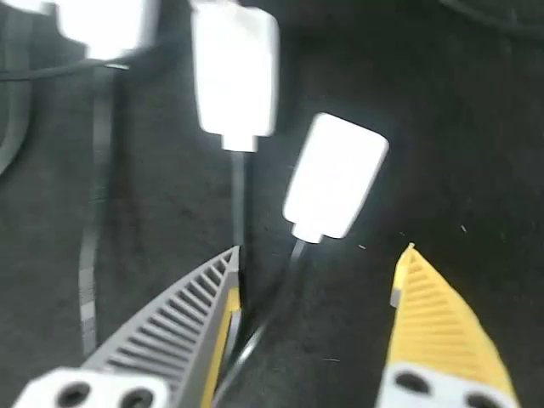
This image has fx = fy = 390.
gripper aperture needed for the white rectangular plastic block (centimetres)? A rough figure will do. 3 cm.
Compute the depth of the white rectangular plastic block in camera coordinates. I need it in centimetres. A rough figure will do. 17 cm.
The white rectangular plastic block — how long is it (centimetres)? A rough figure will do. 6 cm.
